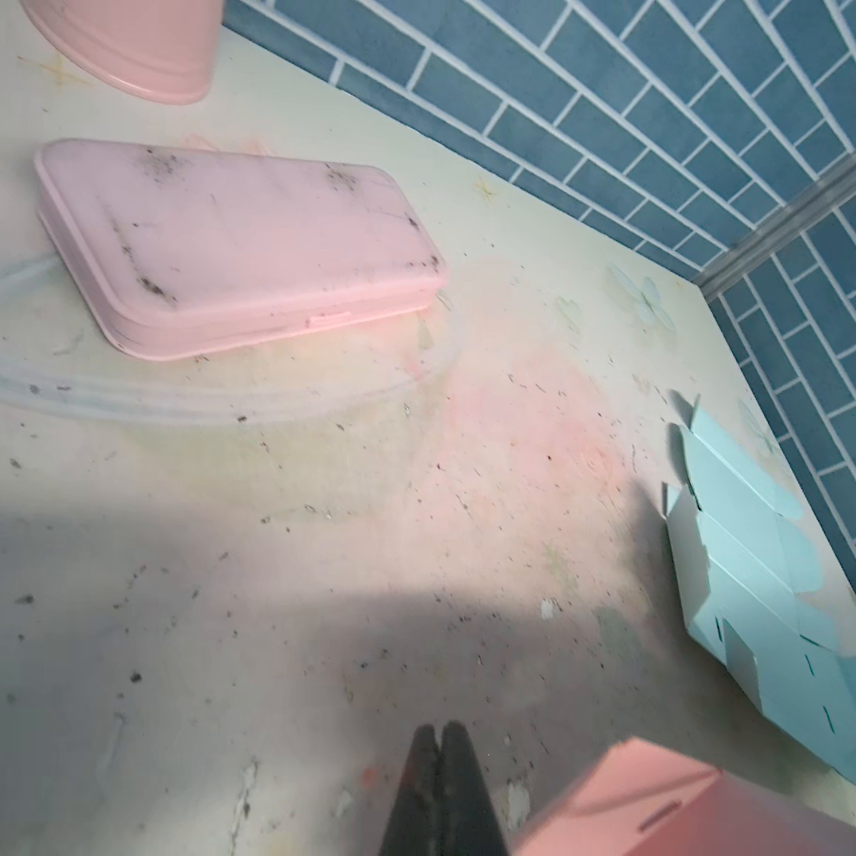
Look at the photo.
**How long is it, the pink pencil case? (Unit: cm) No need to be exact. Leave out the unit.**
20

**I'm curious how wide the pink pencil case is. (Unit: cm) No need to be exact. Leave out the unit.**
10

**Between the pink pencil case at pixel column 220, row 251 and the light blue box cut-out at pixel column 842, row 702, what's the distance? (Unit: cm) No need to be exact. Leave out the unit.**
57

